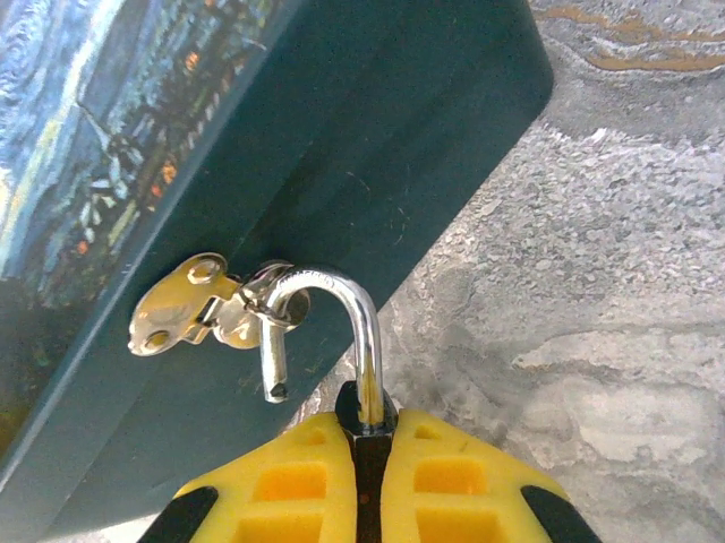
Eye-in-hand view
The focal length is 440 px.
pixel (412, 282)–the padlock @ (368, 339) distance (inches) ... 1.8
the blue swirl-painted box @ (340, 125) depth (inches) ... 2.7
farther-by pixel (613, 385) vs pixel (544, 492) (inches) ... 1.2
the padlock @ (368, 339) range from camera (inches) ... 3.2
